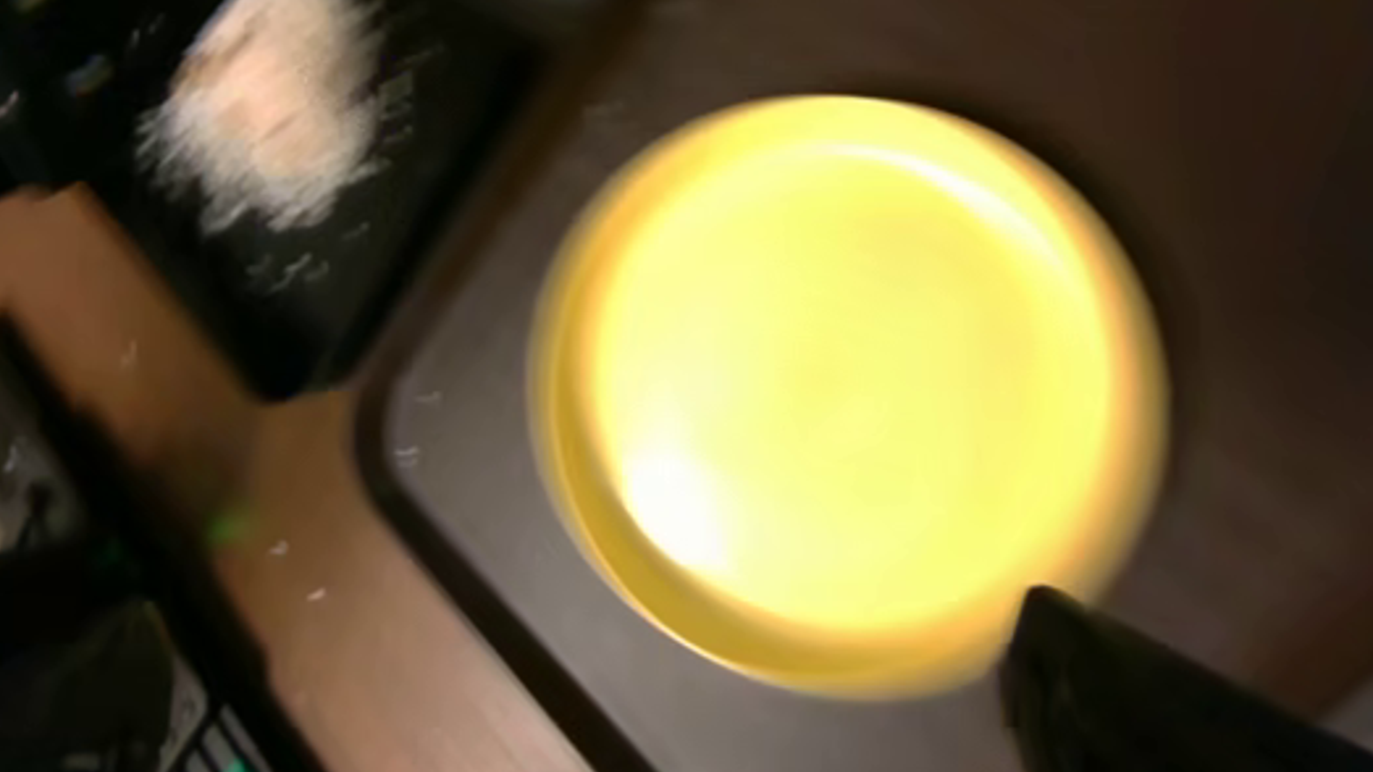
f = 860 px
The yellow-green plate seen at (x=846, y=361) has a width of 0.200 m.
